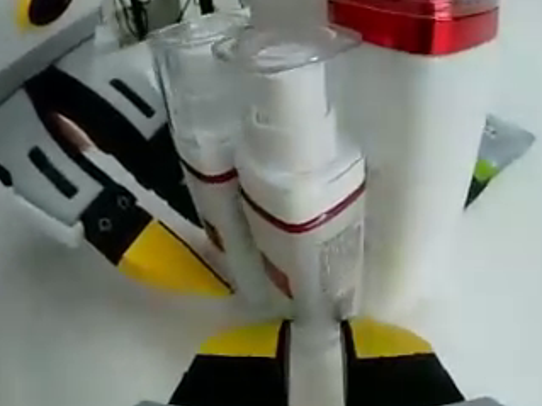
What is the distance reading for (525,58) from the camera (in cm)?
32.6

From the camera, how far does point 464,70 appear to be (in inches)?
2.72

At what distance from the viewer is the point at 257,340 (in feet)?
0.32

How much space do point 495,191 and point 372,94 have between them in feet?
0.52

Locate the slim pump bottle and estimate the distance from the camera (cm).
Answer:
(298, 177), 8.3 cm

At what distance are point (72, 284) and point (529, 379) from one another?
0.24 metres

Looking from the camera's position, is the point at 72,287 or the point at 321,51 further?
the point at 72,287

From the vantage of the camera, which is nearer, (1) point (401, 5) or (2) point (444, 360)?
(1) point (401, 5)

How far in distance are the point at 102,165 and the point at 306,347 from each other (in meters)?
0.22

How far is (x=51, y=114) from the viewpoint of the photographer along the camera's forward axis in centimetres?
14.6

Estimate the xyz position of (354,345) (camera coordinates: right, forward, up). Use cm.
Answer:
(2.2, 9.3, -4.0)

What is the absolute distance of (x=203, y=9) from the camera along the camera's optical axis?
30.54 inches

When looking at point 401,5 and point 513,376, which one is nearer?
point 401,5

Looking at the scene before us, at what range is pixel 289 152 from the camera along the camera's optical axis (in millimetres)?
80

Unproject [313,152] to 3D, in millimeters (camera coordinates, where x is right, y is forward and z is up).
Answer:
(10, 81, 12)

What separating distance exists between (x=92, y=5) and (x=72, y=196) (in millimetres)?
77

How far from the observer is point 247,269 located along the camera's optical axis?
0.13m

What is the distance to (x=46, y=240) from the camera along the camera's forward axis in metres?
0.22
